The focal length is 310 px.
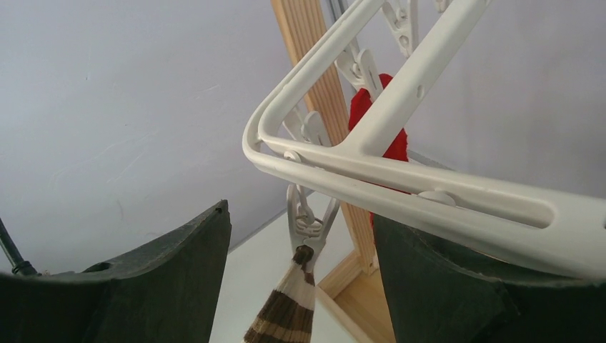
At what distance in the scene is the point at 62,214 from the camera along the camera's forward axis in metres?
0.585

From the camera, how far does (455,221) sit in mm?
98

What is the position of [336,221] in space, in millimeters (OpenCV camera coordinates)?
(69, 110, 680)

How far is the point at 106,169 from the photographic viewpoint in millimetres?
596

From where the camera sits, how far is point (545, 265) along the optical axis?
0.280 feet

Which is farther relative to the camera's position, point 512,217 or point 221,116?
point 221,116

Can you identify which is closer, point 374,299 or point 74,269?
point 374,299

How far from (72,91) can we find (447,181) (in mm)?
629

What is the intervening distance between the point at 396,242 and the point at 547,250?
0.043m

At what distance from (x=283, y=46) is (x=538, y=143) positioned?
0.516 m

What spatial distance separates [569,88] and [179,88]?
2.090 feet

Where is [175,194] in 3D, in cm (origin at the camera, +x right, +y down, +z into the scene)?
(-28.8, 4.9, 68.2)

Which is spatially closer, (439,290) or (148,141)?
(439,290)

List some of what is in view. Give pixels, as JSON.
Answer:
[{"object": "white hanger", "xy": [429, 192]}]

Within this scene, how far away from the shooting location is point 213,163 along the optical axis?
0.699 meters

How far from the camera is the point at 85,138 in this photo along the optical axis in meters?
0.559

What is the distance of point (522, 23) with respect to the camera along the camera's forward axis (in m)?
0.411

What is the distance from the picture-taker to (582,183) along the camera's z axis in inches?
18.36
